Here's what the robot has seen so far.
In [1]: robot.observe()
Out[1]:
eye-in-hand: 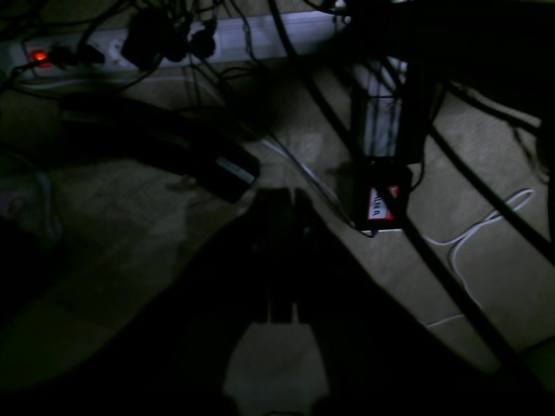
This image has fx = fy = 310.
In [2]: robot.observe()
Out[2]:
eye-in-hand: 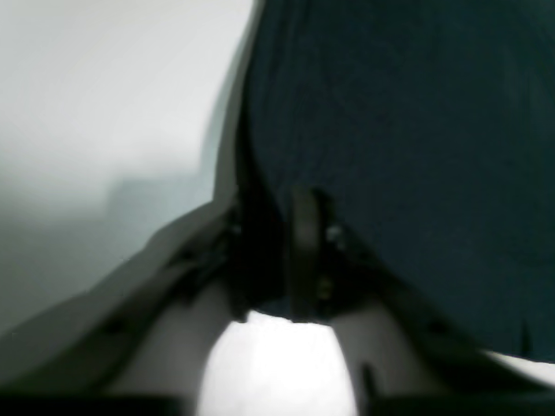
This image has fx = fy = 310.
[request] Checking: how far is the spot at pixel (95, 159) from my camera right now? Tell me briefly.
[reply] About 10.5 cm.
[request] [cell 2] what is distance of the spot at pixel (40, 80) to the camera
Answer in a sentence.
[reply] The spot at pixel (40, 80) sits about 10.1 cm away.
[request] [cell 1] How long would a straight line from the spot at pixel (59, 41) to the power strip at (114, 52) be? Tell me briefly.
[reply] Approximately 8.0 cm.
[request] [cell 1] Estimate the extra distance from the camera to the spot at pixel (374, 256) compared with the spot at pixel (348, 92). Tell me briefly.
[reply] Roughly 21.1 cm.
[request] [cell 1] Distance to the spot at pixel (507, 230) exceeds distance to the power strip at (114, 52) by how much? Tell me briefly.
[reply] 26.2 cm behind.
